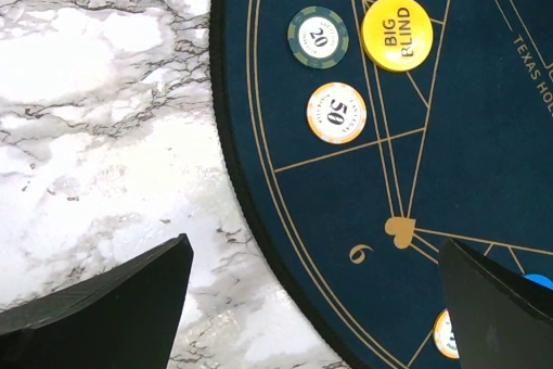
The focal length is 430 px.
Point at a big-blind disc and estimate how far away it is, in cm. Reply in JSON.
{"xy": [397, 33], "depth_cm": 28.5}
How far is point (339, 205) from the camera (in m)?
0.286
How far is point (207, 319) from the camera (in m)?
0.275
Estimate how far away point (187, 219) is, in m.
0.268
